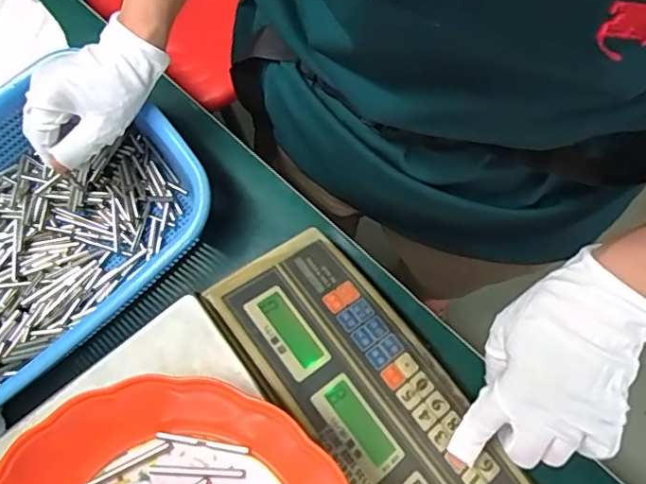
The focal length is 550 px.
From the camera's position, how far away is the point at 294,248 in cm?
40.2

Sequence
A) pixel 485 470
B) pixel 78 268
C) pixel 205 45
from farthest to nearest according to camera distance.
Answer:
pixel 205 45, pixel 78 268, pixel 485 470

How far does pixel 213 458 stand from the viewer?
1.022ft

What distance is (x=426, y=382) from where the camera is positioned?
384 millimetres

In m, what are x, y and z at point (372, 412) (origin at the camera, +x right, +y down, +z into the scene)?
(0.031, 0.110, 0.363)

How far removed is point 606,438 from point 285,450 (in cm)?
18.5

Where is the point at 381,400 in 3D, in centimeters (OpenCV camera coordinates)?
(3.8, 10.4, 36.8)

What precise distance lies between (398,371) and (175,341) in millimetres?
152

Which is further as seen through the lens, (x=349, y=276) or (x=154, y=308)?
(x=154, y=308)

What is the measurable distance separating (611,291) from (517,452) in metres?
0.111

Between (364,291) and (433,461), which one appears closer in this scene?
(433,461)

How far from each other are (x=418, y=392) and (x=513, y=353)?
0.074 meters

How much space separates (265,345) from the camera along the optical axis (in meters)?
0.356

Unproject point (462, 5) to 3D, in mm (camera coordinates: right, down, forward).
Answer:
(45, -77, 180)

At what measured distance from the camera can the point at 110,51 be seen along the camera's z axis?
0.368 meters

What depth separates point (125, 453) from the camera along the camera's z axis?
31.3 centimetres

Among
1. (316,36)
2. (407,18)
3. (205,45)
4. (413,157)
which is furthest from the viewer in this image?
(205,45)

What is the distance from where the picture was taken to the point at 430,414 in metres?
0.376

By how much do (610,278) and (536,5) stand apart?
0.648ft

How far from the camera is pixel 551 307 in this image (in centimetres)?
32.8

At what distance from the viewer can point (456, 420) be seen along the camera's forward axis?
1.246 ft

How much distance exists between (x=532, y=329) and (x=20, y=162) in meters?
0.429

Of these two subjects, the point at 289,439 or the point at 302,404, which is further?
the point at 302,404
